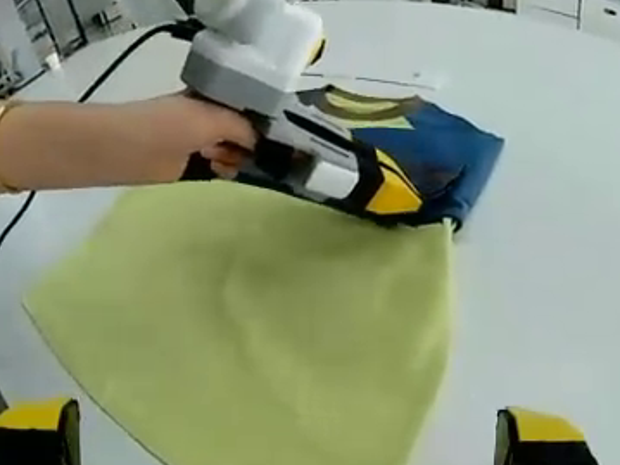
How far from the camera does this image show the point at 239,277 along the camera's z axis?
26.8 cm

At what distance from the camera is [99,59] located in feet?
3.531

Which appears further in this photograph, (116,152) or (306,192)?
(306,192)

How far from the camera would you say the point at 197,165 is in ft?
0.738

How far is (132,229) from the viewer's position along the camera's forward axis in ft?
1.080

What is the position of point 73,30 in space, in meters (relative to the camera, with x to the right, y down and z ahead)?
(-4.108, -3.655, 4.702)

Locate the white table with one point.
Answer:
(612, 280)

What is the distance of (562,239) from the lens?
0.803ft

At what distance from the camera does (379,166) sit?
0.775 feet

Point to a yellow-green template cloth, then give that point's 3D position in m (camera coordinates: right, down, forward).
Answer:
(266, 350), at (-0.027, 0.075, 0.222)

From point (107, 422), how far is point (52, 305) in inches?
5.70

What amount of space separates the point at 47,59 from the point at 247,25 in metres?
1.773

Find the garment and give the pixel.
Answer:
(456, 151)

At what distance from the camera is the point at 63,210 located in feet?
1.252

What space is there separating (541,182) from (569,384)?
0.195 metres

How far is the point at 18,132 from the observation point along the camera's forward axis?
16.0cm

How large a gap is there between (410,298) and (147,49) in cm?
110.8

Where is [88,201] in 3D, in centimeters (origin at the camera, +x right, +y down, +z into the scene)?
(-26.8, -3.9, 38.3)

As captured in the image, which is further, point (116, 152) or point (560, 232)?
point (560, 232)

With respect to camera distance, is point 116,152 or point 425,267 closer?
point 116,152
